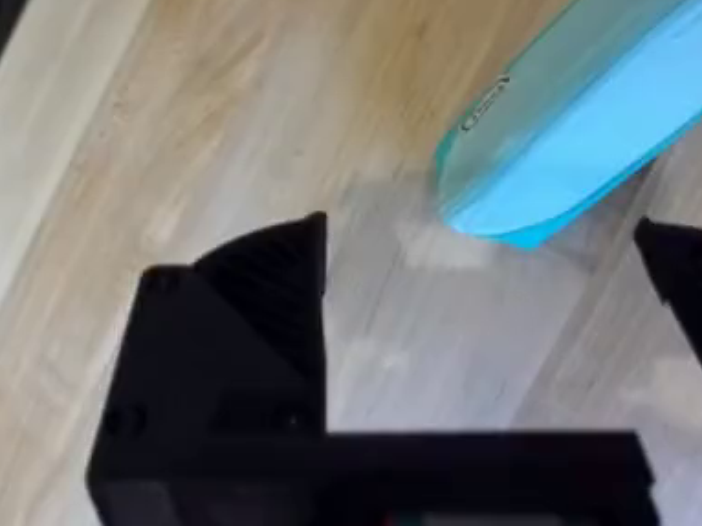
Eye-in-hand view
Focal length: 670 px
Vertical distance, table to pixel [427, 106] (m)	0.000
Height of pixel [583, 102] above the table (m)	0.097
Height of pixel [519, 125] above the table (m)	0.087
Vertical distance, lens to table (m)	0.384
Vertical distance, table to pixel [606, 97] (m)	0.093
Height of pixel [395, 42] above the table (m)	0.000
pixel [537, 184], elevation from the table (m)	0.068
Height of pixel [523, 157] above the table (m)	0.085
